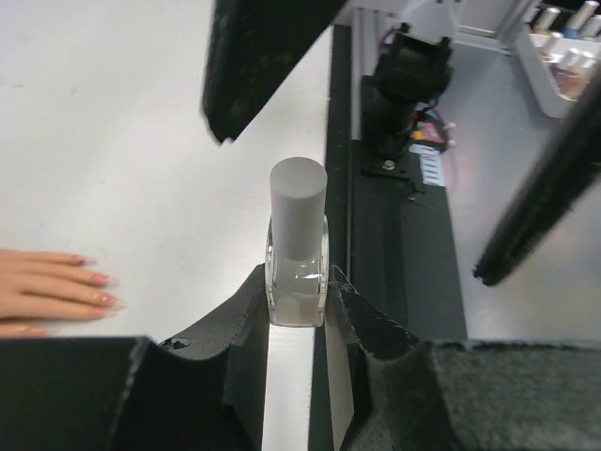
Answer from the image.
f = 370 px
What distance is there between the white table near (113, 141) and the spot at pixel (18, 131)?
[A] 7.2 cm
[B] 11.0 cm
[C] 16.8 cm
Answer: [B]
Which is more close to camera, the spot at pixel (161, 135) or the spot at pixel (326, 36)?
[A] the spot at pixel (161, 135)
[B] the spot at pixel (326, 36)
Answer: [A]
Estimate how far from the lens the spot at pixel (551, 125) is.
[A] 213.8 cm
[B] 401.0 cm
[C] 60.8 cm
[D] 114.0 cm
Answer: [C]
